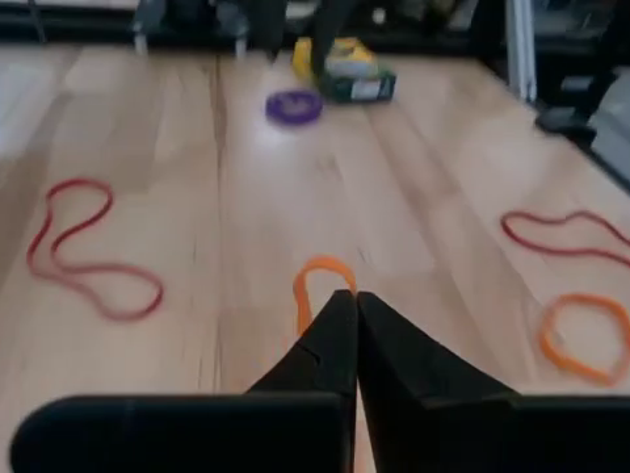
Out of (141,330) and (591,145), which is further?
(591,145)

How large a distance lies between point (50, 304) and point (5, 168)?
5.38 inches

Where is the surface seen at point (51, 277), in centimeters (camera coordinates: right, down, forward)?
(-14.2, 2.2, 22.8)

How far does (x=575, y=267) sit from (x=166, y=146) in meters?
0.31

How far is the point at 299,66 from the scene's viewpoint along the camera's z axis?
45.4cm

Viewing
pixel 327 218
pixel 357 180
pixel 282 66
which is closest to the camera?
pixel 327 218

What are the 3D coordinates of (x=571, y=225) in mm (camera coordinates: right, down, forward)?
(189, -8, 310)

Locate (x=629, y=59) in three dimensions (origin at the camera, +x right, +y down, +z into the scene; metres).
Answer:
(0.441, -0.248, 0.590)

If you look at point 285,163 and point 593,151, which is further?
point 593,151

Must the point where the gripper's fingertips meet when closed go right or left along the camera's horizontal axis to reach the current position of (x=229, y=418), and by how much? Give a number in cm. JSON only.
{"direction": "left", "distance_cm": 1.8}

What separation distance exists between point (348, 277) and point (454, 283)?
0.07 metres

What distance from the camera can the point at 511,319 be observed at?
0.782ft

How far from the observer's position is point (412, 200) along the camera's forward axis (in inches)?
12.35

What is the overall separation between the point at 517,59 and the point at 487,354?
0.40 m

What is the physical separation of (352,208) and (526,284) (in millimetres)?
122

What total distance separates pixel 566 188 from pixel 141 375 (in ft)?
1.12

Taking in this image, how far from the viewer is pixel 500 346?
225 mm

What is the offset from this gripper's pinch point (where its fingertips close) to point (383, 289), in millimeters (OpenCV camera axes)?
(29, 11, 136)

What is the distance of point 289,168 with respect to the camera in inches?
12.83

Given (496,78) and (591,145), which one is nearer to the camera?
(591,145)

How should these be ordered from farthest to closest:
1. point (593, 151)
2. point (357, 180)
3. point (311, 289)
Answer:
point (593, 151), point (357, 180), point (311, 289)

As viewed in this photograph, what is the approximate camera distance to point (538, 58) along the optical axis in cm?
55.2

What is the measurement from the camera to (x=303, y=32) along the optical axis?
497 mm

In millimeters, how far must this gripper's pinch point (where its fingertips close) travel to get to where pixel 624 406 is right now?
76

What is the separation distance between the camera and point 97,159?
311 mm

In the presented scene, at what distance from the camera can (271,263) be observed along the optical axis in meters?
0.25

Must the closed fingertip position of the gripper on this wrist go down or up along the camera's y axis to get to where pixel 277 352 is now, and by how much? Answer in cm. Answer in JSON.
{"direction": "down", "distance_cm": 3.7}
